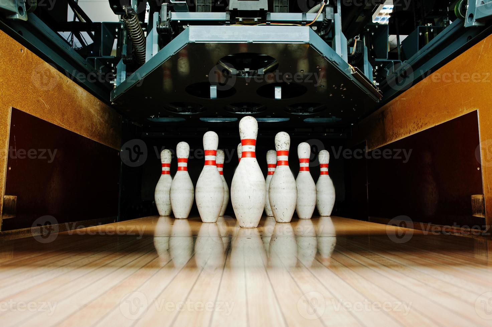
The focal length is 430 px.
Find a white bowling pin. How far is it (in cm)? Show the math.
Position in the image: (248, 179)
Endpoints: (248, 116), (248, 227)
Apparent size = 227 − 116 = 111 px
Physical size ≈ 38.0 cm
Distance from the camera = focal length × physical size ÷ apparent size = 430 × 38.0 ÷ 111 = 147.2 cm
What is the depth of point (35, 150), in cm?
136.7
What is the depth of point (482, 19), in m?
1.233
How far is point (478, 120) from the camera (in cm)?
127.0
